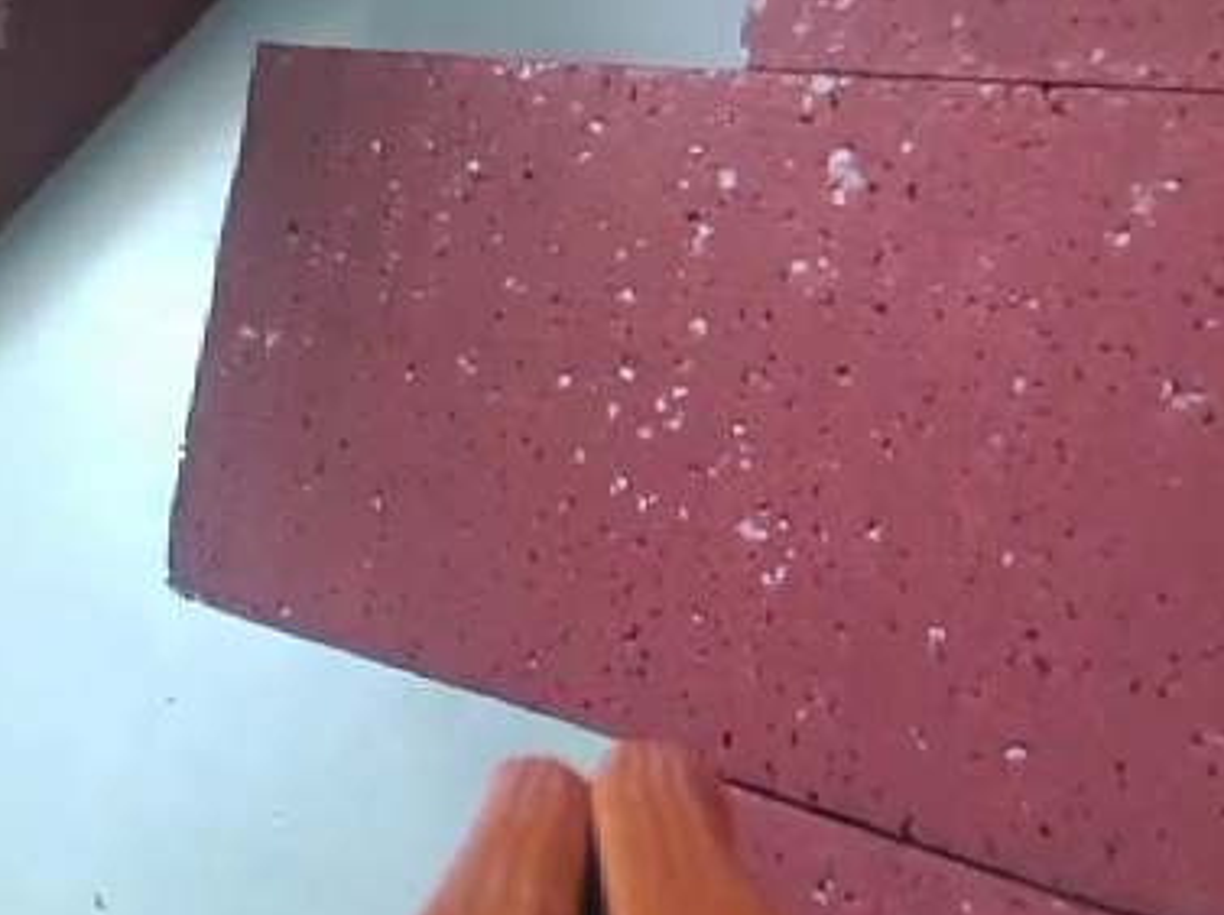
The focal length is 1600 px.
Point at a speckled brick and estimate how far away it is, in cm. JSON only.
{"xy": [988, 465], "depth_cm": 24.5}
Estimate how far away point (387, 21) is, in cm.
37.9
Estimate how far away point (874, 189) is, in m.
0.259
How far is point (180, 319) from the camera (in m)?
0.409
